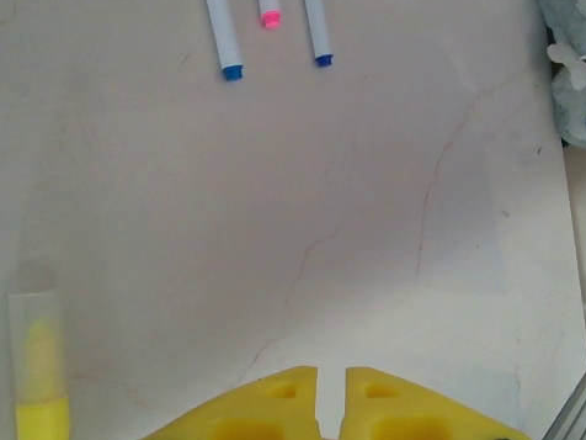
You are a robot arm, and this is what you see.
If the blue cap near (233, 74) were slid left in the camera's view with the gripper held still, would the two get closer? no
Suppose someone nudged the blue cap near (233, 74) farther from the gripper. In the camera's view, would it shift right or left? left
